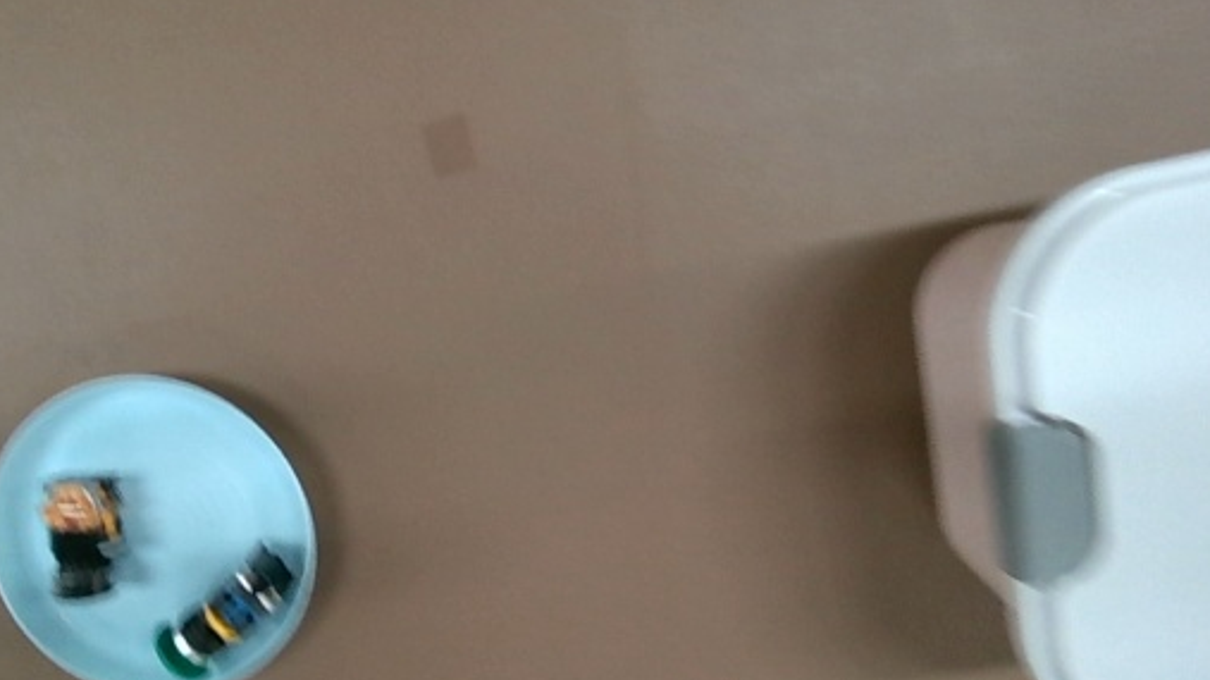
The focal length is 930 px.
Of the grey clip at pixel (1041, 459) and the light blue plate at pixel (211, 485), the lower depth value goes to the grey clip.
